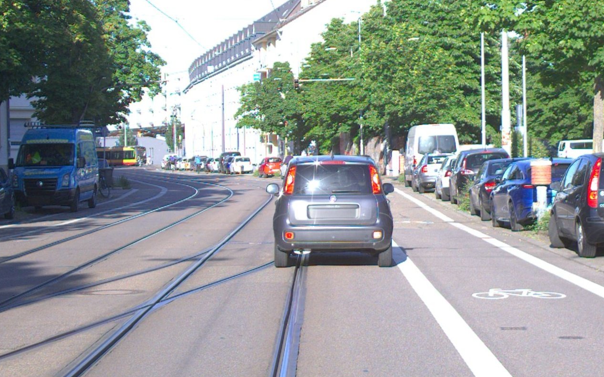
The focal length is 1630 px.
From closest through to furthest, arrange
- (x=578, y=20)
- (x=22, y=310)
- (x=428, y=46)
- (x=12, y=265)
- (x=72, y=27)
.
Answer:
(x=22, y=310), (x=12, y=265), (x=578, y=20), (x=72, y=27), (x=428, y=46)

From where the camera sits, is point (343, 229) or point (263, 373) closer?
point (263, 373)

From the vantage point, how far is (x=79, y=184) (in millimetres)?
48857

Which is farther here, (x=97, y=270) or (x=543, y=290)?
(x=97, y=270)

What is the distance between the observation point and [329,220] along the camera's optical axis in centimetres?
2100

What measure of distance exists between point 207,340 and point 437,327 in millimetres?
2103

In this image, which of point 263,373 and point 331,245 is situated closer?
point 263,373

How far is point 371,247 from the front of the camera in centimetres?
2104

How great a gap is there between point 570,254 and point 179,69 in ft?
182

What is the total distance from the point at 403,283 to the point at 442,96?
54684 mm

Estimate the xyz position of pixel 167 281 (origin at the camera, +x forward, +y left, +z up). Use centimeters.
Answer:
(2002, 164, -113)

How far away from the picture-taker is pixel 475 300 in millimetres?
16975

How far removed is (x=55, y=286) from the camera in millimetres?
19403

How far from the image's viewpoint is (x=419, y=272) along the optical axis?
21.1 m

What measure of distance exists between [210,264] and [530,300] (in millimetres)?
6998

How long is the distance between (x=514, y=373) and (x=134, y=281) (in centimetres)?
937

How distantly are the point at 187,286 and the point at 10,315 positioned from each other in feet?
12.9

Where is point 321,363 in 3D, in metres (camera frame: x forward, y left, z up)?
(11.97, -0.15, -1.28)

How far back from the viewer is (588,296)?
56.9 feet

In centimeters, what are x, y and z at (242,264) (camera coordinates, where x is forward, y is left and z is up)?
(2287, 83, -105)

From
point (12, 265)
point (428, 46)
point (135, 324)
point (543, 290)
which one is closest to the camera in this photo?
point (135, 324)

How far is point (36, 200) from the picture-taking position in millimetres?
48620

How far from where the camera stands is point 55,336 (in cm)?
1401
